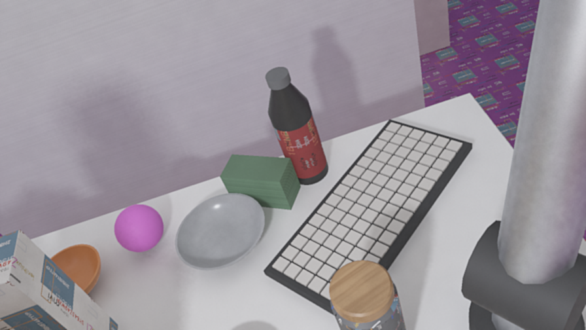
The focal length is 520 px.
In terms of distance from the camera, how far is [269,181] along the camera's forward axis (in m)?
0.685

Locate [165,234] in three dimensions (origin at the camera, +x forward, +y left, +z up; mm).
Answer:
(750, 184, -100)

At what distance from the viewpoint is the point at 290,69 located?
1.012m

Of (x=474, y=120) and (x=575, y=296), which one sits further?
(x=474, y=120)

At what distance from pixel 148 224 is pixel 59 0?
0.418m

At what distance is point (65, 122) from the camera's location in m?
0.994

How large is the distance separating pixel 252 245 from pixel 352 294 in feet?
0.797

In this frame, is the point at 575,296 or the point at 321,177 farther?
the point at 321,177

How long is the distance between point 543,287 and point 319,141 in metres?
0.366

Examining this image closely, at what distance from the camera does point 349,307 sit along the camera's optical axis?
453 millimetres

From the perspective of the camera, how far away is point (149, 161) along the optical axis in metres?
1.096

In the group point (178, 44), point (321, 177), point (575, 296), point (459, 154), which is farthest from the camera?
point (178, 44)

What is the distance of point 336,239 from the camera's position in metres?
0.644

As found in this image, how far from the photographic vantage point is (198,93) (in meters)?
1.009

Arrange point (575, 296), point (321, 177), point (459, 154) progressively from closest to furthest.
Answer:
point (575, 296) < point (459, 154) < point (321, 177)

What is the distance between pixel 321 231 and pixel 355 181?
3.57 inches

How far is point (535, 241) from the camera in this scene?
39.3cm

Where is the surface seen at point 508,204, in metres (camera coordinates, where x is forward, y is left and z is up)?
(0.404, -0.168, -0.031)

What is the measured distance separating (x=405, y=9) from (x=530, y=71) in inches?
26.27

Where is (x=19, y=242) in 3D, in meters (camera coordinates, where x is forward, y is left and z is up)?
(0.514, 0.271, -0.077)

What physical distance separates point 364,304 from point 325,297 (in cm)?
15.0

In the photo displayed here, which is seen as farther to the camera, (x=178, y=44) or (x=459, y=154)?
(x=178, y=44)

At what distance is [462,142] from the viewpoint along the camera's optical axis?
0.705 metres
